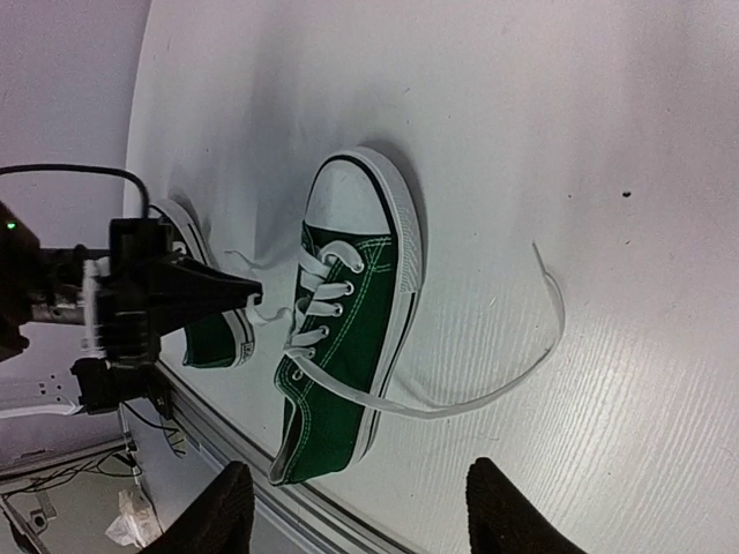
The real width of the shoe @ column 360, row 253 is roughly 7.8 cm.
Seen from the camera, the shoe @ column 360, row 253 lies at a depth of 25.0 cm.
